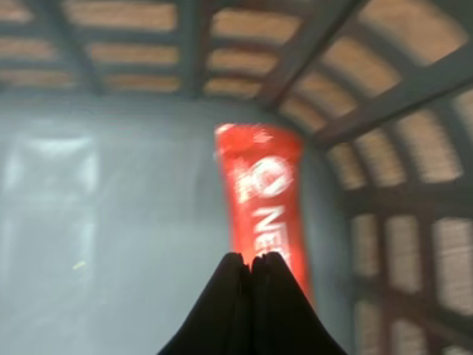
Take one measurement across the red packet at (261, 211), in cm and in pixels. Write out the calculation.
Physical span ~ 2.6 cm
Opposite edges: (230, 214), (300, 209)
Span in the image = sqrt((300 - 230)**2 + (214 - 209)**2) = 70 px
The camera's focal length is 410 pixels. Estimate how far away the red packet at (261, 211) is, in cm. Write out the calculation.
Depth = focal length * physical span / span in the image = 410 * 2.6 / 70 = 15.2 cm
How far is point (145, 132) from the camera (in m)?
0.159
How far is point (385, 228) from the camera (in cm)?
13.3
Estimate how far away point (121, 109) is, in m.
0.157
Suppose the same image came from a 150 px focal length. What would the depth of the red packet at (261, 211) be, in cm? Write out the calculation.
Depth = focal length * physical span / span in the image = 150 * 2.6 / 70 = 5.6 cm
